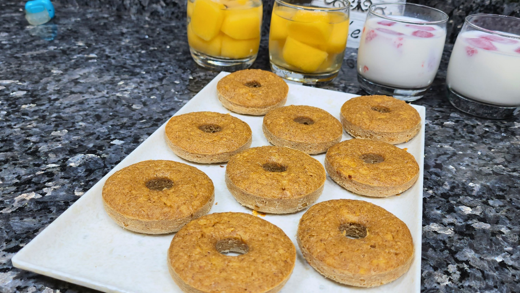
Q: What depth does the camera see the pink strawberry piece in milk near (499, 39) at?
A: 541 mm
Q: How far does the camera sit from point (177, 57)?
A: 676 mm
Q: Can you tell if the baked donut near (354, 242) is closer to the camera than the glass base near (391, 90)? Reply YES or NO.
A: YES
Q: depth check: the yellow mango cube near (310, 27) vs point (147, 235), which is farther
A: The yellow mango cube near (310, 27)
